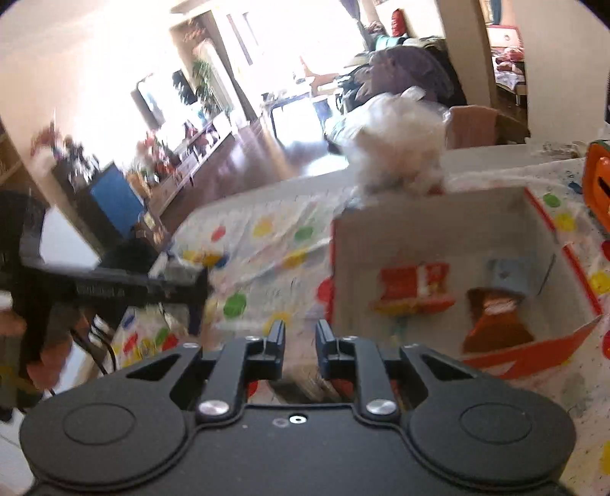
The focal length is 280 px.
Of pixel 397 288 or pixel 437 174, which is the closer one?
pixel 397 288

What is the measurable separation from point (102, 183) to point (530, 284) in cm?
261.1

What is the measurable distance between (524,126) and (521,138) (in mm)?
38

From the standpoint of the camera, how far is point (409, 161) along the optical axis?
42.1cm

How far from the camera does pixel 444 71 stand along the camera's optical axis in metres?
1.349

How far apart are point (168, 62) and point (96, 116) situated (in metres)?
1.813

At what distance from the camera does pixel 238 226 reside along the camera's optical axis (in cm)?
64.1

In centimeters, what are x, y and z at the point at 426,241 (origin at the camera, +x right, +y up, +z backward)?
(17.4, 2.6, -36.7)

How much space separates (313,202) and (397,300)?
343 mm

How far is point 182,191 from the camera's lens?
121.58 inches

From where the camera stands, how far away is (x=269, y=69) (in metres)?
3.851

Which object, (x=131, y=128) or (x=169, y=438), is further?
(x=131, y=128)

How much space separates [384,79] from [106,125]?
2703 millimetres

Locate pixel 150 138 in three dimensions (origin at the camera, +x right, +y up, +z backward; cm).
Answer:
(-176.1, 142.7, -278.9)

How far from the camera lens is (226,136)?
13.068 ft

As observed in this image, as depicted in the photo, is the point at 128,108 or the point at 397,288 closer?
the point at 397,288

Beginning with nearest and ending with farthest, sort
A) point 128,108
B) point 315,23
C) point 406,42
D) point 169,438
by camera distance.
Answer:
1. point 169,438
2. point 406,42
3. point 128,108
4. point 315,23

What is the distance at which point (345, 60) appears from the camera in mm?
3619

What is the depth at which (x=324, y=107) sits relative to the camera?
140.27 inches

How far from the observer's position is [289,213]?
1.979 ft

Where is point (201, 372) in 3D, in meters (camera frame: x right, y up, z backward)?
(-0.032, -0.036, -0.082)

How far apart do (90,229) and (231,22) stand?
396.8cm

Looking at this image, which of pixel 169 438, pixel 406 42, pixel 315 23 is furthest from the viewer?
pixel 315 23
